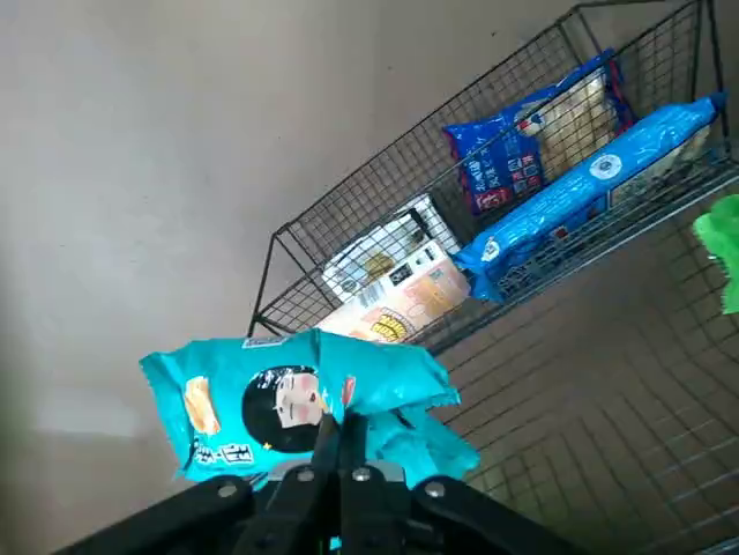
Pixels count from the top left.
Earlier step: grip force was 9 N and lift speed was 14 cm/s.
Between the teal chips bag at pixel 289,399 and the surface at 109,533, what's closest to the camera? the surface at 109,533
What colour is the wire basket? The wire basket is black.
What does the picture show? A gripper holds a snack package beside a black wire basket containing other packaged goods.
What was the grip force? 9 N
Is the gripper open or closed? Closed on a package
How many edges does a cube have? A cube has 12 edges.
